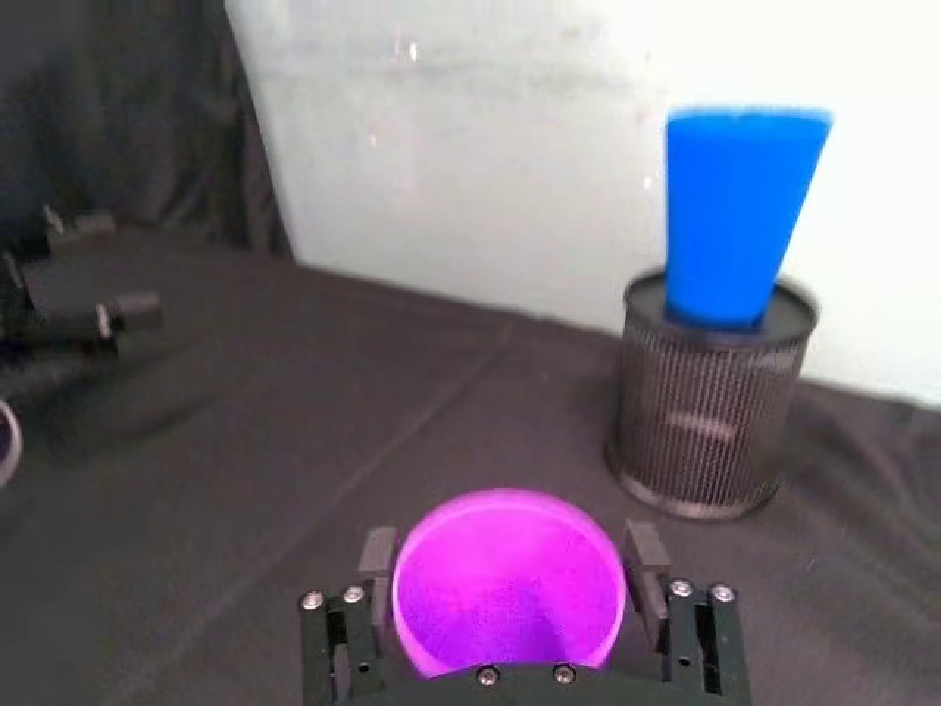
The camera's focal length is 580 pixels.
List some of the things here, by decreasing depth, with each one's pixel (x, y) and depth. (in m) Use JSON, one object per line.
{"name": "black mesh basket", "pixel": [699, 430], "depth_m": 0.258}
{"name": "blue cup", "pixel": [738, 181], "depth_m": 0.218}

